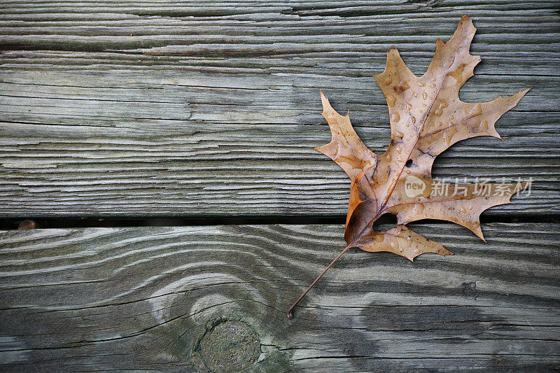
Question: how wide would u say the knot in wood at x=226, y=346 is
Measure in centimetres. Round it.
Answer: 4 centimetres.

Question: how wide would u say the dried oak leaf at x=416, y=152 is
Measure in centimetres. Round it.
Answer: 11 centimetres.

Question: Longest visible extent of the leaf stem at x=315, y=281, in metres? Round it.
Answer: 0.05 metres.

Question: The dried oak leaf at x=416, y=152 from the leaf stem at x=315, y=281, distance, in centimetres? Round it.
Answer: 8 centimetres.

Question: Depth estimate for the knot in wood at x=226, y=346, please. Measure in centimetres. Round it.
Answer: 24 centimetres.

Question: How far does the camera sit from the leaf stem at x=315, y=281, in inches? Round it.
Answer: 9 inches.

